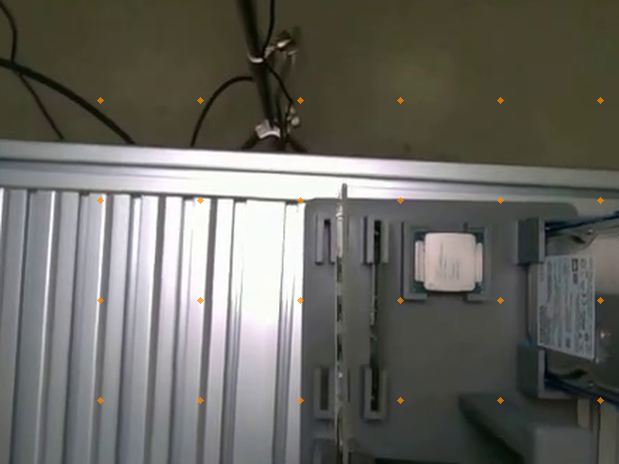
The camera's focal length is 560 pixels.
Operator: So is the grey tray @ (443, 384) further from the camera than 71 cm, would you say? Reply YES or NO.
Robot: NO.
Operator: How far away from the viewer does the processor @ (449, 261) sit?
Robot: Somewhere near 40.0 cm.
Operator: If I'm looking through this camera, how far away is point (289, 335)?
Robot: 41.9 cm or so.
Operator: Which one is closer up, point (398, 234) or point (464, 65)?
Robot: That's point (398, 234).
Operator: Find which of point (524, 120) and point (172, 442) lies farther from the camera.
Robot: I'd go with point (524, 120).
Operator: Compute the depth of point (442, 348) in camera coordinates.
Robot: Depth: 40.6 cm.
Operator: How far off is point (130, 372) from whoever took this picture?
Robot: About 41.4 cm from the camera.
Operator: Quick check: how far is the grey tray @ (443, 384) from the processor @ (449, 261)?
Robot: 9.1 cm
